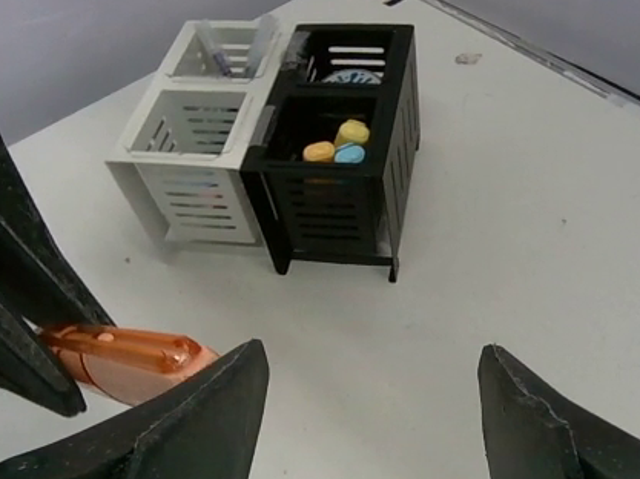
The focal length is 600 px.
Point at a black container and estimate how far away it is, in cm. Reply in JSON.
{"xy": [336, 214], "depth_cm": 47.8}
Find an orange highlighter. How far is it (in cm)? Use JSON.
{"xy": [128, 364], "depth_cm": 14.9}
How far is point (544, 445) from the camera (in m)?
0.091
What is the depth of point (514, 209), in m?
0.568
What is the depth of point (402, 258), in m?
0.545
